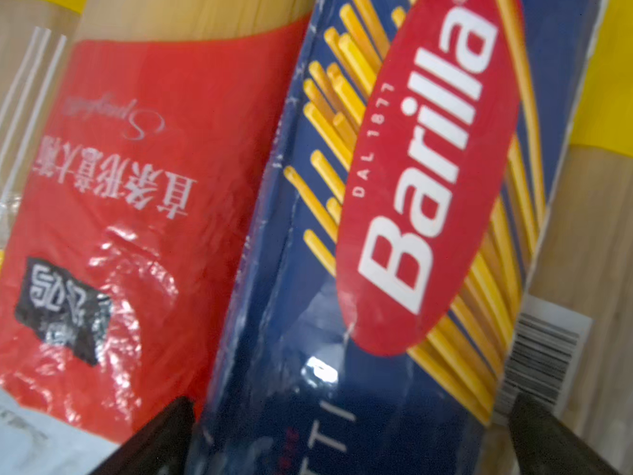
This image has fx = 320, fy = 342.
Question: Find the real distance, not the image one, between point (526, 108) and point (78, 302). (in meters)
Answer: Approximately 0.124 meters

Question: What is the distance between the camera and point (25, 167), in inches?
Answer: Approximately 5.7 inches

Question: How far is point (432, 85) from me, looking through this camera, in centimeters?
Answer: Approximately 6.8 centimeters

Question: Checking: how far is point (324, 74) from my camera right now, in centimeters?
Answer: Approximately 7.7 centimeters

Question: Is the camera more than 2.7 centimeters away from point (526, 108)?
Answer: Yes

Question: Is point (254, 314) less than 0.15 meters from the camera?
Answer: Yes

